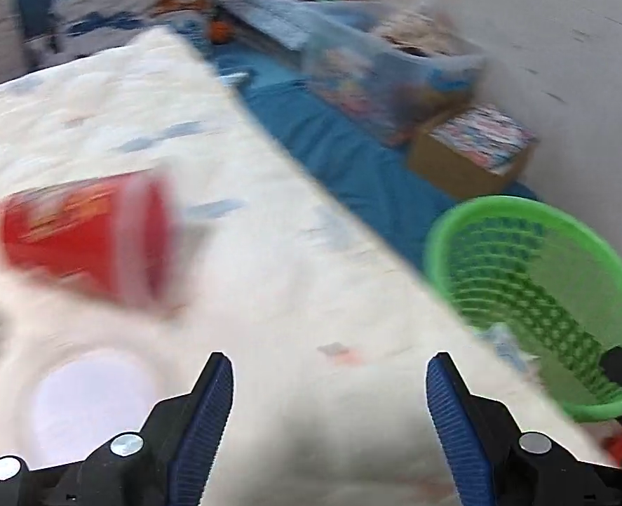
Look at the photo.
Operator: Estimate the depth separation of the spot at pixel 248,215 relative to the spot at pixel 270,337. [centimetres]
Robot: 7.1
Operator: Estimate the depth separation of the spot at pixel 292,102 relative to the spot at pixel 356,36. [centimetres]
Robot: 20.1
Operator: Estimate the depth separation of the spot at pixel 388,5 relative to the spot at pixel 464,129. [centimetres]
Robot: 17.8
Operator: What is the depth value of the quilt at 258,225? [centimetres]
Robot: 31.6
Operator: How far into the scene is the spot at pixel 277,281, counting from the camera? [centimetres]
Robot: 28.2
